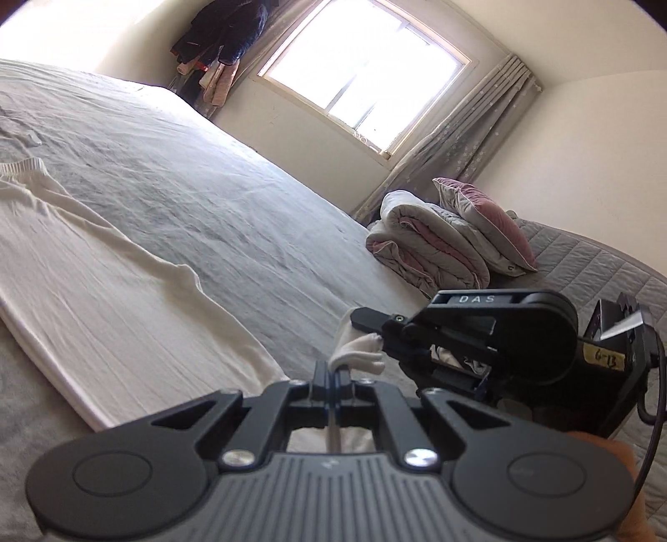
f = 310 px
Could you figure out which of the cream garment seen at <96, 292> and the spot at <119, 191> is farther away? It would be the spot at <119, 191>.
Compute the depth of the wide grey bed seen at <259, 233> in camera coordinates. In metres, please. It's roughly 0.566 m from the lens.
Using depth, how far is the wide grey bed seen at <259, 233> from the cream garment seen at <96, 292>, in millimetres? Around 388 mm.
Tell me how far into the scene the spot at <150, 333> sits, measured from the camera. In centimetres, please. Somewhere near 21.3 cm.
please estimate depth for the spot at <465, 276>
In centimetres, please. About 114.7 cm.
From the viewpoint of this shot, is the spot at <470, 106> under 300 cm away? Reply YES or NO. YES
